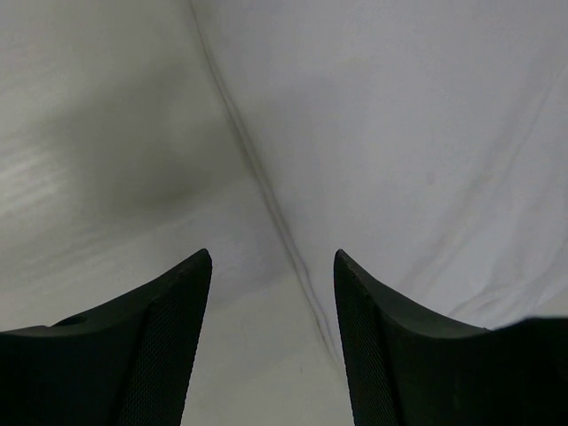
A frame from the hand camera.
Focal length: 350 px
i need the depth for point (439,137)
I'd say 226 mm.
i need the depth for point (154,372)
I'd say 85 mm.
i need the depth for point (161,185)
I'd say 169 mm.
i need the depth for point (24,95)
I'd say 138 mm.
